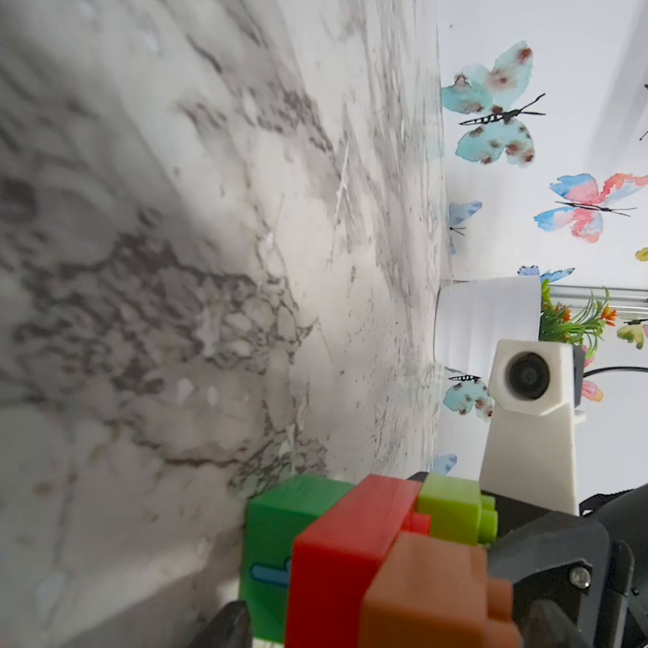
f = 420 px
How far left or right, up or down, and forward or back must the fingertips move to reach the lime green brick at column 462, row 513 in cm?
2 centimeters to the right; 0 centimeters up; 3 centimeters forward
